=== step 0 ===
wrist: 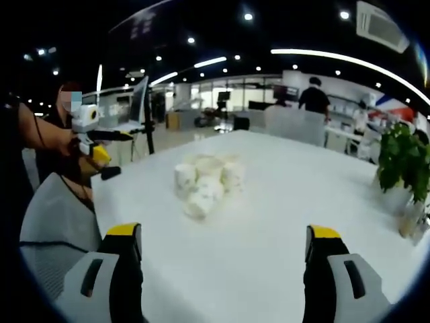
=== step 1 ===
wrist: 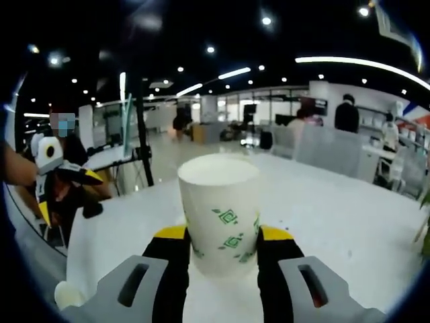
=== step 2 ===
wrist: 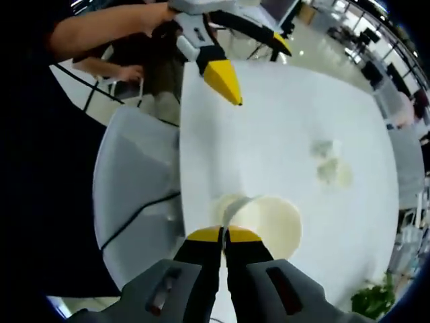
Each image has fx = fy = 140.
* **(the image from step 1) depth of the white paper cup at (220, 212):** 7.3 cm
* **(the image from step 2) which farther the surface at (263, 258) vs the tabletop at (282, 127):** the tabletop at (282, 127)
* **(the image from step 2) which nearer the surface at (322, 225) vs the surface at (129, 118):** the surface at (129, 118)
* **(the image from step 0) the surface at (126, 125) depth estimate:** 69.7 cm
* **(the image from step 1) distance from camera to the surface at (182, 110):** 519.7 cm
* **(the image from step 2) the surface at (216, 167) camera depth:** 32.4 cm
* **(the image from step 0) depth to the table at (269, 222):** 28.4 cm
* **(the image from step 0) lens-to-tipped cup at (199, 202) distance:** 28.0 cm
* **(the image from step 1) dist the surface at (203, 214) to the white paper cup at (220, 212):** 1.0 cm
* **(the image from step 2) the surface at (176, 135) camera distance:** 35.8 cm
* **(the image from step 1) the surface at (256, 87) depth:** 489.6 cm
